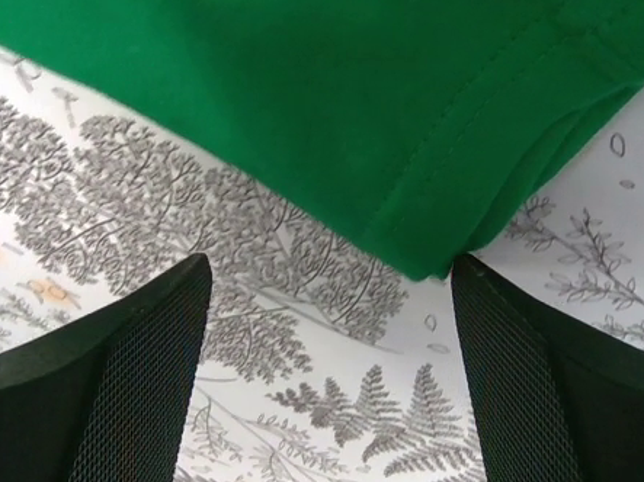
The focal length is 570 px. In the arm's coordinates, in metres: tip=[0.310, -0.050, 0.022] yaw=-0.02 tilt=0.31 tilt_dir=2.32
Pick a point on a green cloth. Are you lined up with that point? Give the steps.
Green cloth: at (394, 25)
Where the gripper would land: (340, 232)
Error right in the picture ≈ 0.013 m
Error up in the picture ≈ 0.064 m
Picture right, in the arm's axes = (cos(yaw), sin(yaw)) = (cos(-0.02), sin(-0.02)) = (1.000, -0.020)
Picture up, in the arm's axes = (-sin(yaw), cos(yaw)) = (0.020, 1.000)
Move = error right × picture right + error up × picture up = 0.013 × (1.000, -0.020) + 0.064 × (0.020, 1.000) = (0.014, 0.064) m
Target = tip + move = (0.310, -0.050) + (0.014, 0.064) = (0.324, 0.014) m
Length of the move = √(0.014² + 0.064²) = 0.066 m
Lined up (within 0.02 m)? 0.066 ≥ 0.02, so no
